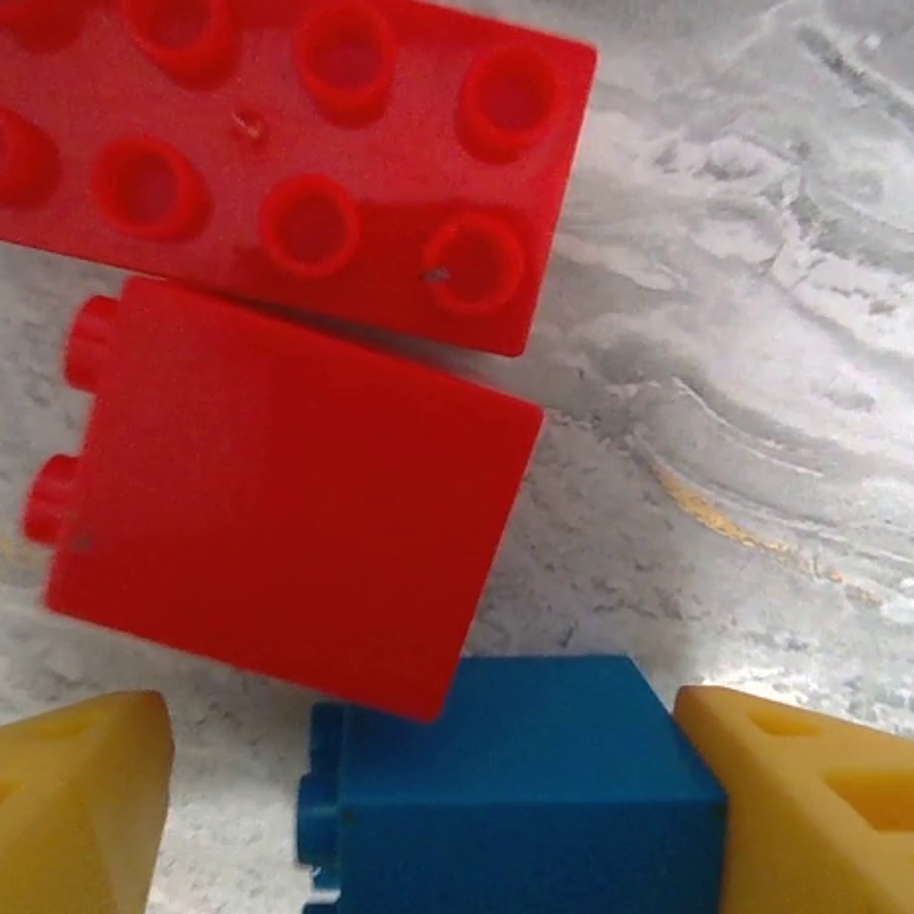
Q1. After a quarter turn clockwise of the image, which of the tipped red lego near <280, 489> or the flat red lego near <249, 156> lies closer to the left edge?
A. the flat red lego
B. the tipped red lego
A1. B.

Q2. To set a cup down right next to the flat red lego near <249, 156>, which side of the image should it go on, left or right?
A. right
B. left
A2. B.

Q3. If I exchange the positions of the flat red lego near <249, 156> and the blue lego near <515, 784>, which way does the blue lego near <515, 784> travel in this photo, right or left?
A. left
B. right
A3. A.

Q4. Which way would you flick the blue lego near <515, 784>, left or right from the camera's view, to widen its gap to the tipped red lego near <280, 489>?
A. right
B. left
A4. A.

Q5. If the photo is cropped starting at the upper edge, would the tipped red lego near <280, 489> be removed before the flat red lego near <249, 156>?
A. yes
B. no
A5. B.

